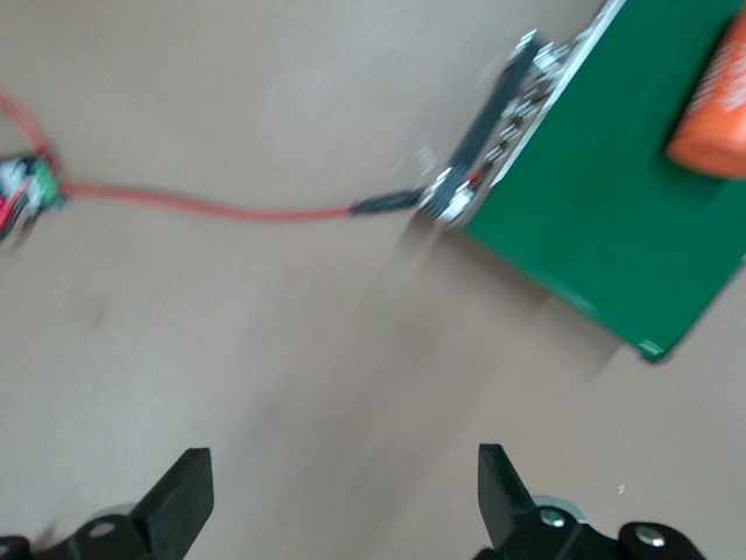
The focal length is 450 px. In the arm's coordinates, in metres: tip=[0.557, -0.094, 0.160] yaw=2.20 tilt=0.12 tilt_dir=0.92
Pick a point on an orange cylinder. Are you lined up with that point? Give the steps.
Orange cylinder: at (708, 145)
Spot straight below the gripper: (354, 323)
Gap right in the image ≈ 0.188 m
Gap up in the image ≈ 0.113 m
Image right, in the arm's axes = (cos(yaw), sin(yaw)) = (cos(2.20), sin(2.20)) = (-0.589, 0.808)
Image up, in the arm's axes = (-sin(yaw), cos(yaw)) = (-0.808, -0.589)
Move = gap right * image right + gap up * image up = 0.188 * (-0.589, 0.808) + 0.113 * (-0.808, -0.589) = (-0.202, 0.085) m
Target = tip + move = (0.557, -0.094) + (-0.202, 0.085) = (0.355, -0.009) m
Distance to move = sqrt((-0.202)^2 + 0.085^2) = 0.219 m
Lined up (within 0.02 m)? 0.219 >= 0.02, so no
